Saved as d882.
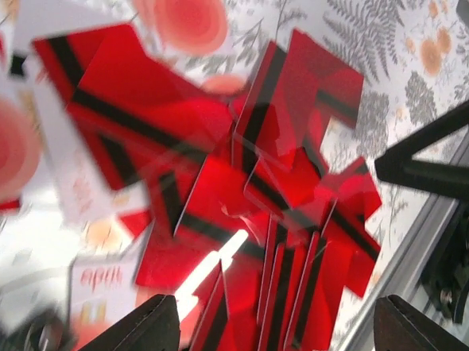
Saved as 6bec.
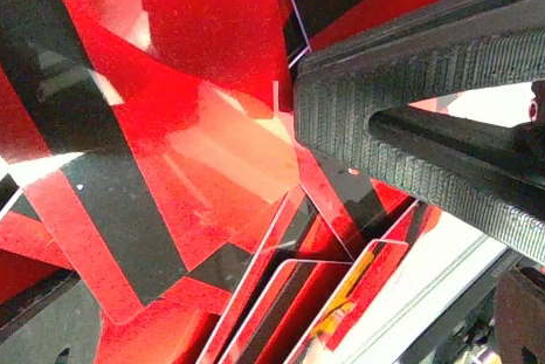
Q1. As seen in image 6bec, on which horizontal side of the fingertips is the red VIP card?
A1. left

